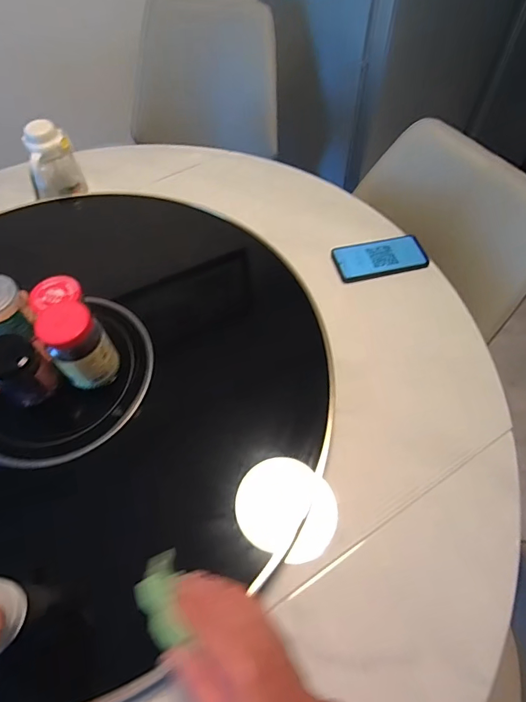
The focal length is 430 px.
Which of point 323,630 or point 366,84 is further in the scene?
point 366,84

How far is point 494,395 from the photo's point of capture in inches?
25.97

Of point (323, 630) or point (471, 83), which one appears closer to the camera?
point (323, 630)

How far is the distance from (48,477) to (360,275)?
24.07 inches

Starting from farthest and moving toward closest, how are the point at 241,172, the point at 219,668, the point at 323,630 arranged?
the point at 241,172, the point at 323,630, the point at 219,668

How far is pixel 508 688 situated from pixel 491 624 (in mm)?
341

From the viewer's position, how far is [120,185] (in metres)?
0.96

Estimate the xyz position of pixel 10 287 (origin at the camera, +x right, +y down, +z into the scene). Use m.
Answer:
(-0.344, -0.087, 0.583)

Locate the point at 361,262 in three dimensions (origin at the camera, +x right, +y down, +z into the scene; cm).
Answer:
(18.2, -16.2, 78.6)

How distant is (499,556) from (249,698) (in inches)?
15.51

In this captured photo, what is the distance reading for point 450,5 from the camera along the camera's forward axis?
1.21 meters

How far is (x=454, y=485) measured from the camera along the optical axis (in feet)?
1.96

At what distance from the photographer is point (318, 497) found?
5.187 ft

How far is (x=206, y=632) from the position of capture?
35.9 centimetres

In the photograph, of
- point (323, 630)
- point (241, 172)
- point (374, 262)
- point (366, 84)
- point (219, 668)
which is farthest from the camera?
point (366, 84)

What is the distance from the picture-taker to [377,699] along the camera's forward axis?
1.520 feet

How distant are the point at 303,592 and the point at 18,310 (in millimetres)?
533

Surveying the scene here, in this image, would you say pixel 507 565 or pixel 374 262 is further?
pixel 374 262

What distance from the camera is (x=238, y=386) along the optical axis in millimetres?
2134

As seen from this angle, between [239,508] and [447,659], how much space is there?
145.6cm

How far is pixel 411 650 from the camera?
0.50 metres

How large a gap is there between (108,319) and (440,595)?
23.63 inches

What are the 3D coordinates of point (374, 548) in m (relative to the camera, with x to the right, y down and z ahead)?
(0.149, 0.265, 0.574)
